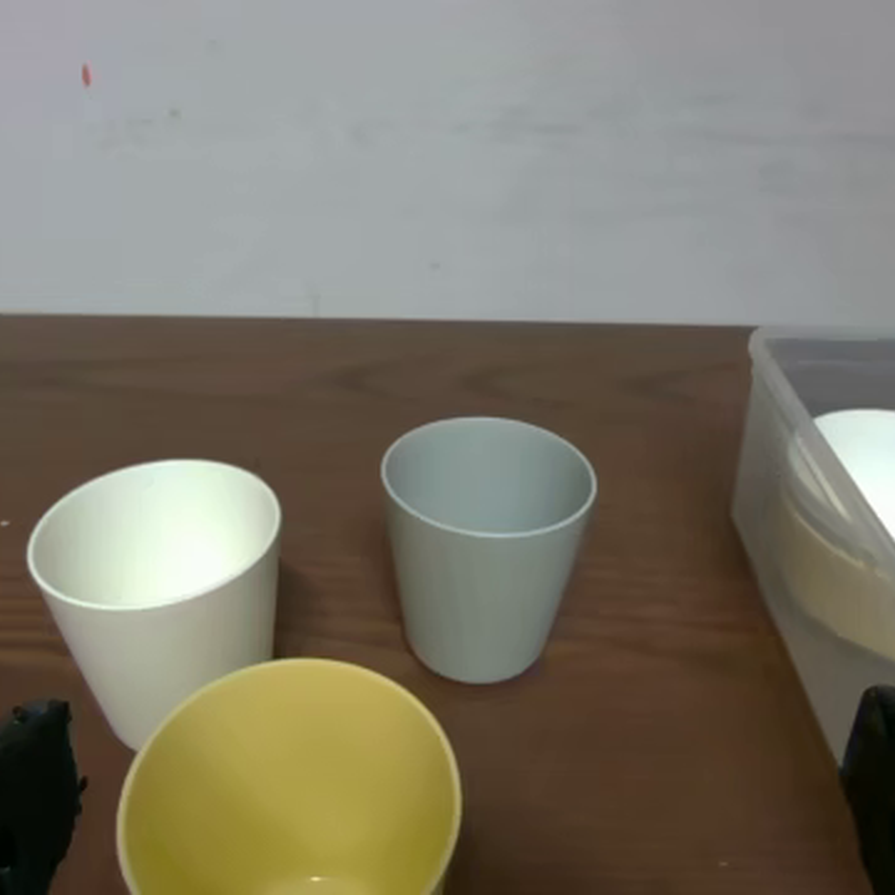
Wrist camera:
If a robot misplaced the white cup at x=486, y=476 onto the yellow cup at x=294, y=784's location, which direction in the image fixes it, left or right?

Right.

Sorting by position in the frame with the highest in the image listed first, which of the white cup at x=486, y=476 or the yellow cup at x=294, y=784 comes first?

The white cup.

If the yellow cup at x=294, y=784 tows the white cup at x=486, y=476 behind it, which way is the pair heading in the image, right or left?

Left.

